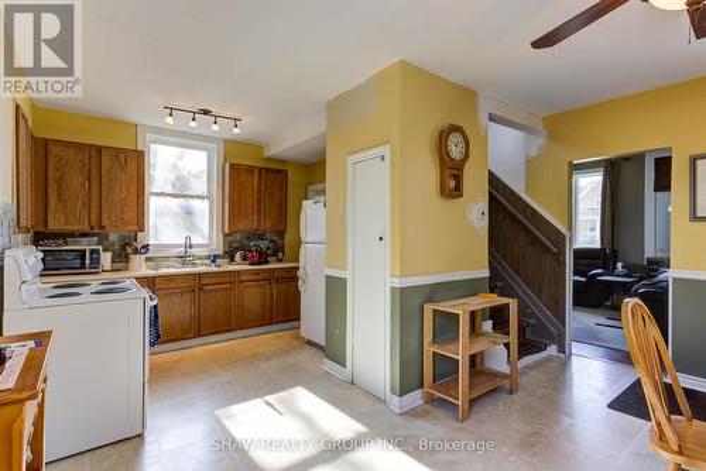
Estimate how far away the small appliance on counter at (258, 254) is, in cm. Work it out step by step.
Edges: (257, 243), (257, 265)
Physical span ≈ 30.2 cm
Span in the image = 265 - 243 = 22 px
Focal length ≈ 350 px
Distance = focal length · physical span / span in the image = 350 · 30.2 / 22 = 480.5 cm
